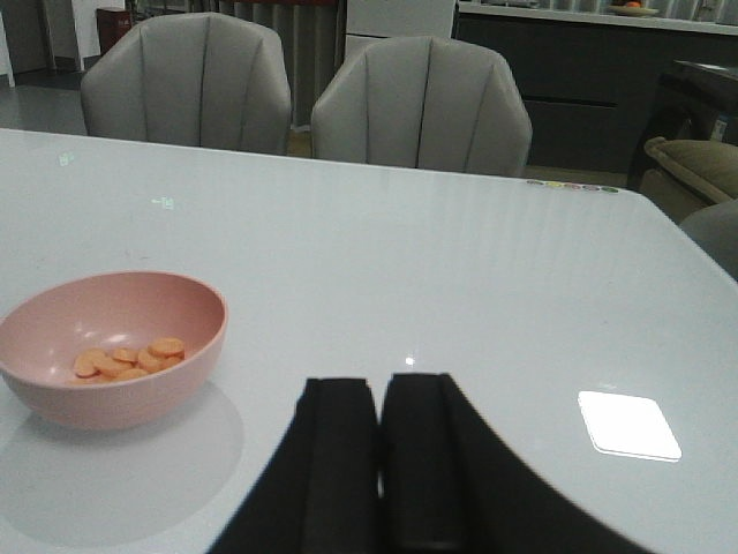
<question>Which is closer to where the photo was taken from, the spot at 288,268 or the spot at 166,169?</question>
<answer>spot at 288,268</answer>
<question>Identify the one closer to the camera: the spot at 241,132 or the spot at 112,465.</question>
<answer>spot at 112,465</answer>
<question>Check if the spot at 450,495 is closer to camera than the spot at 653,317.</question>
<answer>Yes</answer>
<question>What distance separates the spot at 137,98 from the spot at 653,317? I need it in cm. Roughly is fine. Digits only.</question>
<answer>121</answer>
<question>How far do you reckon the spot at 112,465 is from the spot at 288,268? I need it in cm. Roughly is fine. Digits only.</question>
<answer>27</answer>
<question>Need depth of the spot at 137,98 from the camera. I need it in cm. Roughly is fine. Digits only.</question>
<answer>133</answer>
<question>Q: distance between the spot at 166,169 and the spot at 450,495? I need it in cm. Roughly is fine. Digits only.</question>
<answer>81</answer>
